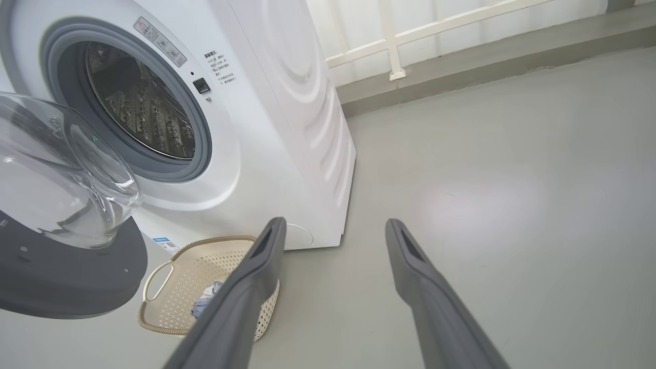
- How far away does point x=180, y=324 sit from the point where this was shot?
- Looking through the camera, point x=180, y=324 is about 0.593 meters away.
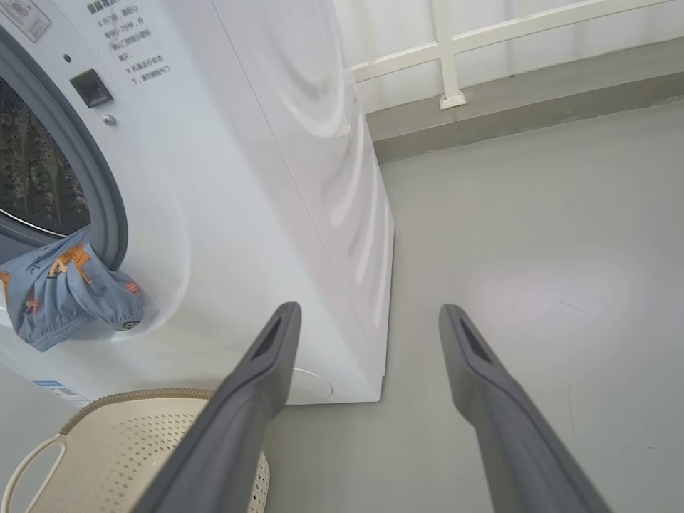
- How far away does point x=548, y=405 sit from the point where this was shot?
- Looking through the camera, point x=548, y=405 is about 0.404 meters away.
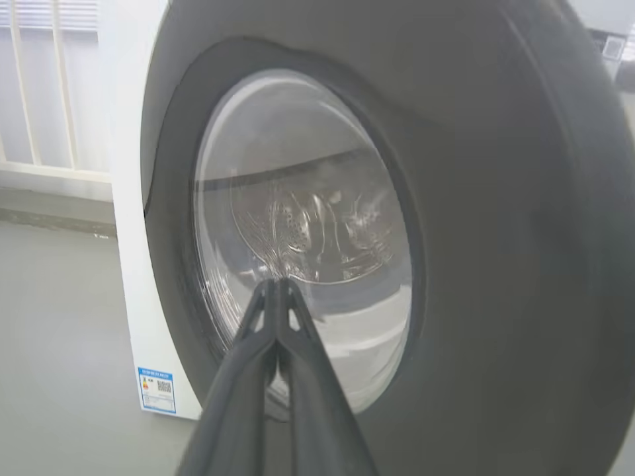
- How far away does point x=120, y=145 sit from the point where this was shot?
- Looking through the camera, point x=120, y=145 is about 0.398 meters away.
